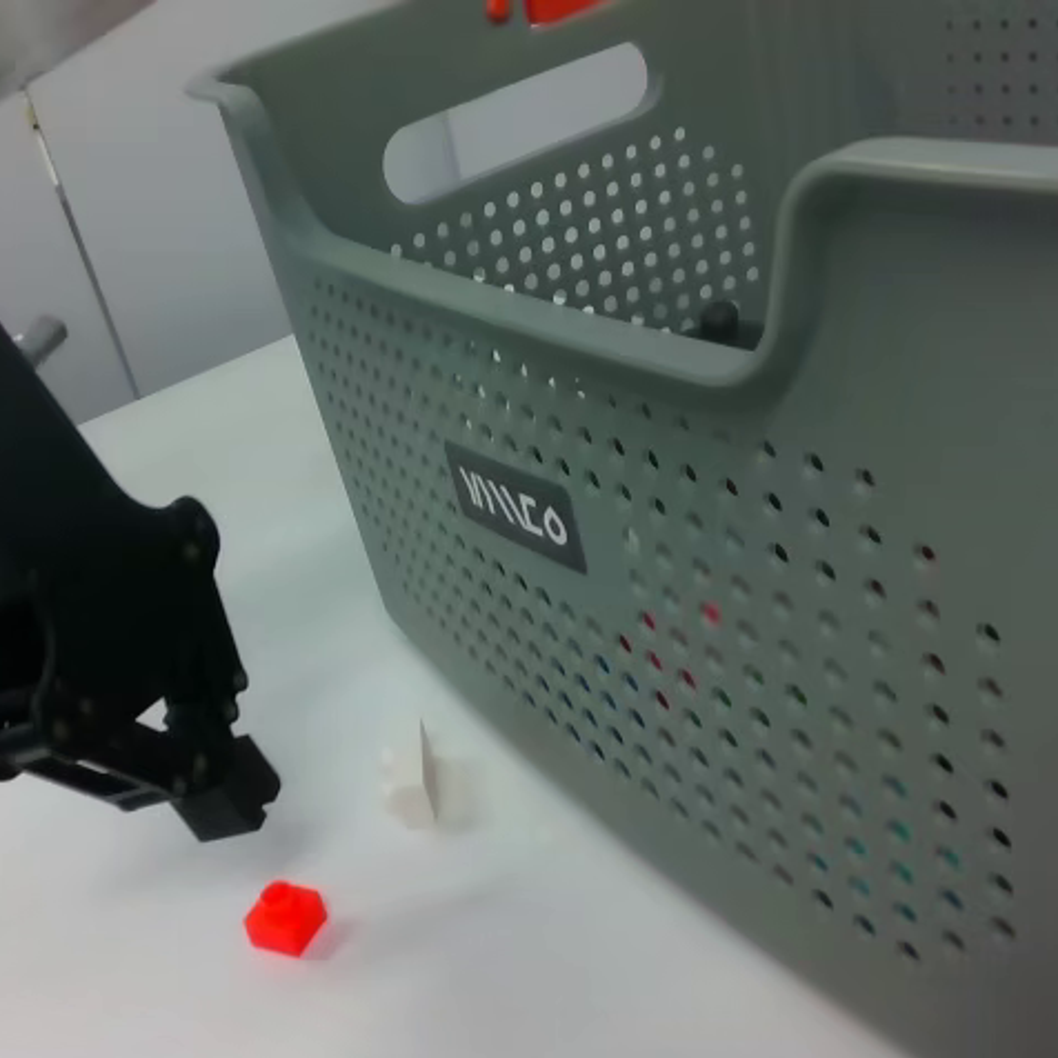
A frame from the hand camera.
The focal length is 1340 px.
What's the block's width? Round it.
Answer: 2 centimeters.
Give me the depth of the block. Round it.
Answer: 35 centimeters.
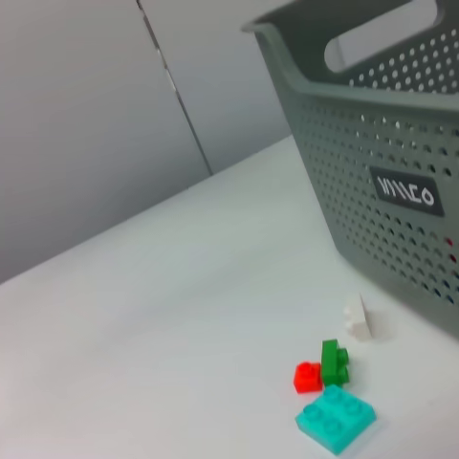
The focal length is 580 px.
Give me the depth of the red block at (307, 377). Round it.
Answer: 35 centimeters.
